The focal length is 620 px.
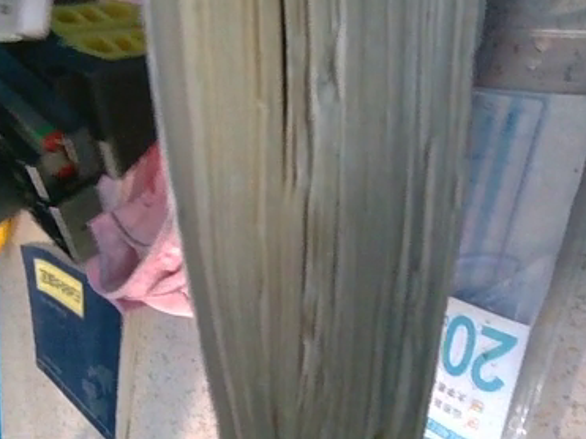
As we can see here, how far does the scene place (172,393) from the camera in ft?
1.41

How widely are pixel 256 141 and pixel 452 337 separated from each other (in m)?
0.22

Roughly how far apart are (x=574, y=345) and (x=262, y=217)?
0.20 m

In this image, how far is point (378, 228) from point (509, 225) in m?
0.20

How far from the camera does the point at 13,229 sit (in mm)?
694

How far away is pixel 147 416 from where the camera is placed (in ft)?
1.50

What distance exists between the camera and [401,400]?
0.194ft

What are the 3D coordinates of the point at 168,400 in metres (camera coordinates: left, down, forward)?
(0.089, 0.130, 0.435)

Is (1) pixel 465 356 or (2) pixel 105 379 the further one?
(2) pixel 105 379

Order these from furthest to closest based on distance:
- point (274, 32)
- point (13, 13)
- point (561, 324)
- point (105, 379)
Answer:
point (105, 379)
point (561, 324)
point (13, 13)
point (274, 32)

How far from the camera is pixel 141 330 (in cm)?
46.8

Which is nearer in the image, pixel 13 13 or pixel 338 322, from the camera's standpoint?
pixel 338 322

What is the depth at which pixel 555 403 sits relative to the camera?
222mm

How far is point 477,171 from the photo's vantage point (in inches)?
10.01

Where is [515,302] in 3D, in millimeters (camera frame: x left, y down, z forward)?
(-86, 32, 234)

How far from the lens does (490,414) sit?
238 mm

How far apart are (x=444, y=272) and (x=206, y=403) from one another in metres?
0.36

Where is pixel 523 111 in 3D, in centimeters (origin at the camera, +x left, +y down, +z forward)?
(-8.9, -4.1, 24.1)

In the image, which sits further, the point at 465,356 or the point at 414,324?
the point at 465,356

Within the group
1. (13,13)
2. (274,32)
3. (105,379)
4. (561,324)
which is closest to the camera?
(274,32)

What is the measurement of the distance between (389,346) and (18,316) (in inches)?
27.94

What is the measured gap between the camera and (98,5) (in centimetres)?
26.7

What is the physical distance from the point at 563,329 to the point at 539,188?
0.176ft
